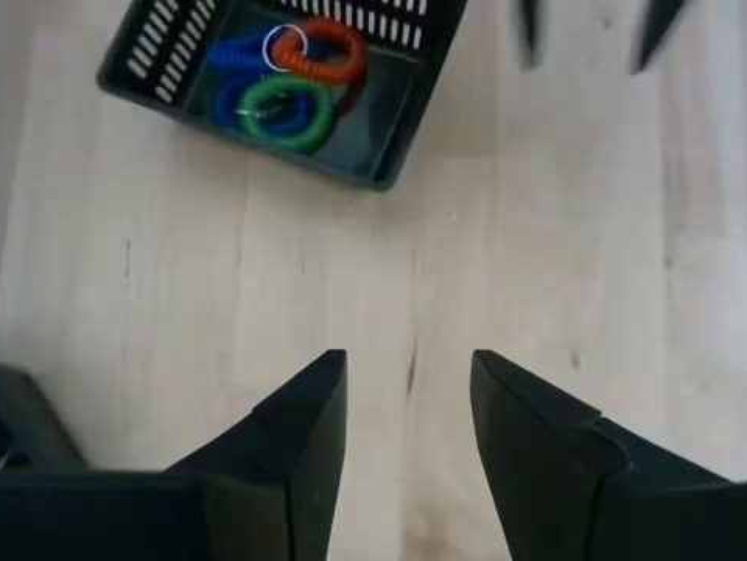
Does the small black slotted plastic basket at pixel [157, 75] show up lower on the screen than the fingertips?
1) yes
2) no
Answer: 2
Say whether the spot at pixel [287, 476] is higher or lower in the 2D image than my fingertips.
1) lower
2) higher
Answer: 1
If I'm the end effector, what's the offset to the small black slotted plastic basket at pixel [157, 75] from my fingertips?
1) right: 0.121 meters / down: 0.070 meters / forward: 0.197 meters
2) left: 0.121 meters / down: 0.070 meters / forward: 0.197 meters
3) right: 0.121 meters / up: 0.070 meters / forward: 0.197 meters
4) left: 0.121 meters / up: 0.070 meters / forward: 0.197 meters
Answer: 4
